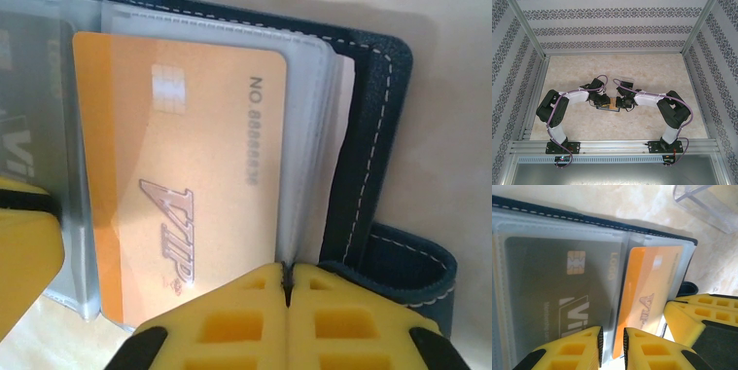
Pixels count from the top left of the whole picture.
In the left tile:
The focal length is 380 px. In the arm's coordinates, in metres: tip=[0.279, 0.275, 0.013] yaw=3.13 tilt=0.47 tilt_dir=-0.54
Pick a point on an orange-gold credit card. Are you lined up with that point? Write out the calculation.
Orange-gold credit card: at (191, 175)
Going straight down, the gripper lands at: (297, 274)
Gap right in the image ≈ -0.023 m
Gap up in the image ≈ 0.027 m
Image right, in the arm's axes = (cos(yaw), sin(yaw)) = (cos(3.13), sin(3.13)) = (-1.000, 0.012)
Image up, in the arm's axes = (-sin(yaw), cos(yaw)) = (-0.012, -1.000)
Move = gap right × image right + gap up × image up = -0.023 × (-1.000, 0.012) + 0.027 × (-0.012, -1.000) = (0.023, -0.027) m
New position = tip + move = (0.279, 0.275) + (0.023, -0.027) = (0.302, 0.248) m
Distance to move = √(0.023² + (-0.027)²) = 0.035 m
Lined up (within 0.02 m)? 0.035 ≥ 0.02, so no
